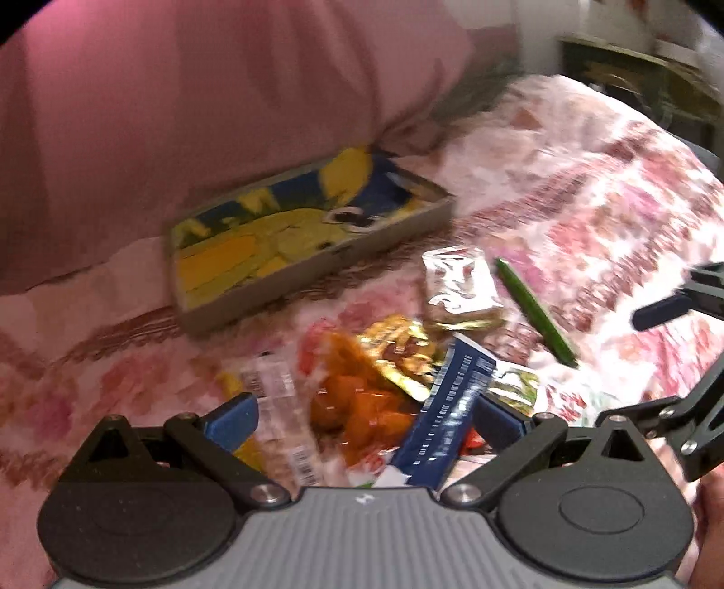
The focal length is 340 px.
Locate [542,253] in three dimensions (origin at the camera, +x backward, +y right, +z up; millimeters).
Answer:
(-376, 220, 77)

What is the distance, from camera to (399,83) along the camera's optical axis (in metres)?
0.494

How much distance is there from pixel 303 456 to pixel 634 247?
48.7 cm

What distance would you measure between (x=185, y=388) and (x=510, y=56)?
3.497 feet

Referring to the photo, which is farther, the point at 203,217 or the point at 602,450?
the point at 203,217

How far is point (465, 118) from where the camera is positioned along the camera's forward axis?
24.13 inches

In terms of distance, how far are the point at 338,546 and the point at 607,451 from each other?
76mm

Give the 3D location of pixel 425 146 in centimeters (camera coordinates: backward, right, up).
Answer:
(-60.1, 11.6, 33.4)

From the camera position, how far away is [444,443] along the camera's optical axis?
0.732 ft

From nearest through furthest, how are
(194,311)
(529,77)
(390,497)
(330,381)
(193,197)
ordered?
(390,497)
(330,381)
(194,311)
(193,197)
(529,77)

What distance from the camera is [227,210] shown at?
484mm

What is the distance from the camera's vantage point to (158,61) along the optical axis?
0.393 metres

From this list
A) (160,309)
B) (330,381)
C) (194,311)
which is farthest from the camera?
(160,309)

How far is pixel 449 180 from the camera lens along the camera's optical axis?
47.0cm

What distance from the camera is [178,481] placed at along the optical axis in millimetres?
58

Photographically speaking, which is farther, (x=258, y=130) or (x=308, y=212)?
(x=258, y=130)

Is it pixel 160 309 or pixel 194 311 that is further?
pixel 160 309

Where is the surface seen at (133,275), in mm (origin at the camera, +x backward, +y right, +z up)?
(-377, -319, 55)

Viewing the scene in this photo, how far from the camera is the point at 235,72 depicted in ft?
1.524

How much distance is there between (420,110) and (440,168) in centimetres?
17.9

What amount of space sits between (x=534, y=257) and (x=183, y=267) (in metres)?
0.457

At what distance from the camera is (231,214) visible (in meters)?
0.483

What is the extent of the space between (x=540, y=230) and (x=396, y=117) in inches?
13.54
